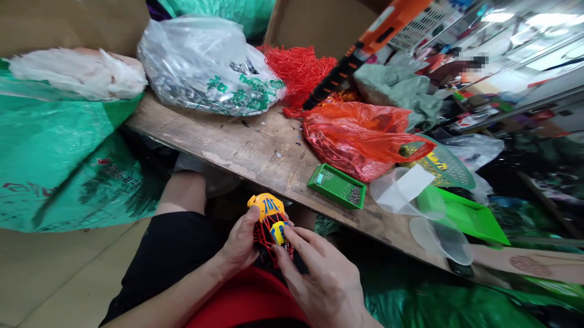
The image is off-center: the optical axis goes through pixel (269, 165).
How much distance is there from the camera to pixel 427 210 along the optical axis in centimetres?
43.7

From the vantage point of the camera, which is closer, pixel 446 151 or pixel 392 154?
pixel 392 154

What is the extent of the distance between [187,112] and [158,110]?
0.055 metres

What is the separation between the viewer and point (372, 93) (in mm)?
472

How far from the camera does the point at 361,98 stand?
23.87 inches

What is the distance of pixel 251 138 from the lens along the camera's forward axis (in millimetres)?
360

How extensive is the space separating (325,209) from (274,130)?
0.967 ft

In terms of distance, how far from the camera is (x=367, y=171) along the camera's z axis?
38.4 cm

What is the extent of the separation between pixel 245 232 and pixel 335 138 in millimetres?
362

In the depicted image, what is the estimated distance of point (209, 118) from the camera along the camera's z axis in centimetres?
35.1

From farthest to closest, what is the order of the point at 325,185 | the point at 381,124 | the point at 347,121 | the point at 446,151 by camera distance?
the point at 446,151 > the point at 381,124 > the point at 347,121 > the point at 325,185

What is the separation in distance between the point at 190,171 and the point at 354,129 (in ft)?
1.628

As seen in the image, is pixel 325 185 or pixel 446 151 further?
pixel 446 151

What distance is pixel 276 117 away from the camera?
43.9 centimetres

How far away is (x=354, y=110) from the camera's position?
0.383 metres

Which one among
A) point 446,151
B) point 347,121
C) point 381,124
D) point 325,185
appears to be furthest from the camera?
point 446,151

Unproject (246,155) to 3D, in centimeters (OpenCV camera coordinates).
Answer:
(-5.3, -2.9, 32.9)

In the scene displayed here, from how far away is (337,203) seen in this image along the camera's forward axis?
0.346m

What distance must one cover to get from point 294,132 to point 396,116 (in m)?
0.262

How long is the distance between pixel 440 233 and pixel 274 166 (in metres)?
0.565

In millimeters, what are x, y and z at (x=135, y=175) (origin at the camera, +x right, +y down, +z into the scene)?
(-441, 49, 476)

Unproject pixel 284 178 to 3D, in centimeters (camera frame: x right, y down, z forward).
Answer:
(3.5, 4.1, 33.1)
